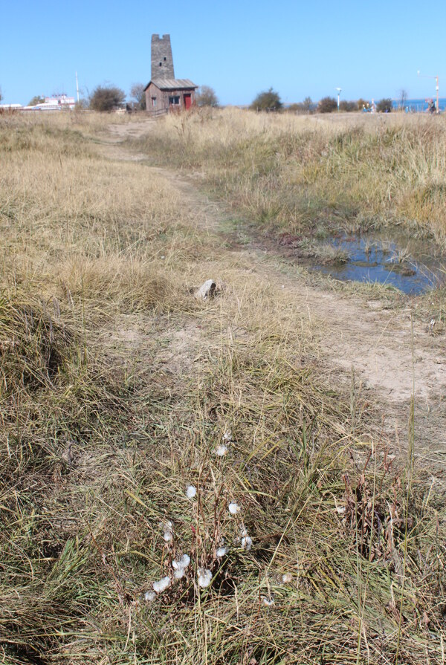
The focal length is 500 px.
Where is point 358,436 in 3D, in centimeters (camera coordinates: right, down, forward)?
(71, 54, 261)

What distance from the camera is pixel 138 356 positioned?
3311mm

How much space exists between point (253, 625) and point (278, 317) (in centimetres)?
250

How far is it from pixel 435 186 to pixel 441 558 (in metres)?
6.47

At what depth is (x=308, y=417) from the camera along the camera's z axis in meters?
2.75

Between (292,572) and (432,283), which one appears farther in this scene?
(432,283)

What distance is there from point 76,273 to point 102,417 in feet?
5.51

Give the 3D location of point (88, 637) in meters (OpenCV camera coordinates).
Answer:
(-0.46, 1.04, 1.71)

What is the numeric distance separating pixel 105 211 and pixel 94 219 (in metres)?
0.44

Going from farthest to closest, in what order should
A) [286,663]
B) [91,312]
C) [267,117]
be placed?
[267,117] → [91,312] → [286,663]

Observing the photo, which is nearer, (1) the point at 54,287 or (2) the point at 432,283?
(1) the point at 54,287

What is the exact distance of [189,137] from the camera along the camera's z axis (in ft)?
51.1

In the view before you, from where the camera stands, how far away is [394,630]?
5.30 feet

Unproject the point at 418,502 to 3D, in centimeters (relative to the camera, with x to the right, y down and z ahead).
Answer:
(83, 73, 215)

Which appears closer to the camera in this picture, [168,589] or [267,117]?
[168,589]

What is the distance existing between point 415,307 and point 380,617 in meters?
3.25

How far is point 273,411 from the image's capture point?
2.79m

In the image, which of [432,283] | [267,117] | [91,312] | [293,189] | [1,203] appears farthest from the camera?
[267,117]

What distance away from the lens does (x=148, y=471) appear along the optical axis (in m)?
2.40

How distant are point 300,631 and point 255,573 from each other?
30 cm

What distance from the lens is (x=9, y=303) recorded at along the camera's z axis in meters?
3.02

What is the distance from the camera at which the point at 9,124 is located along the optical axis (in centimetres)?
1586

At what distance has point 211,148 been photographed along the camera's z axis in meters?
13.3
